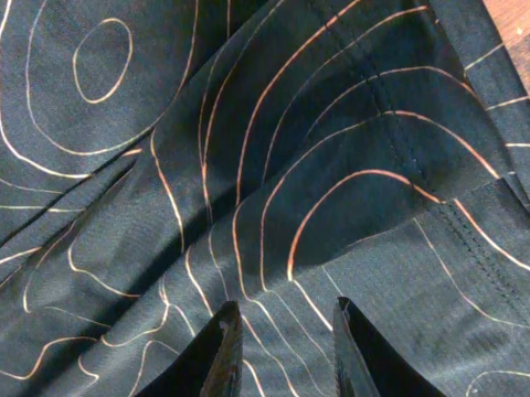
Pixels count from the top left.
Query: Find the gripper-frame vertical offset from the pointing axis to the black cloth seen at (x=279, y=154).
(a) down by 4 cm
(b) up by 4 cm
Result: (b) up by 4 cm
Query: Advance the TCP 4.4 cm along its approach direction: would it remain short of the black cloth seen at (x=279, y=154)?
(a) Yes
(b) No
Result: (b) No
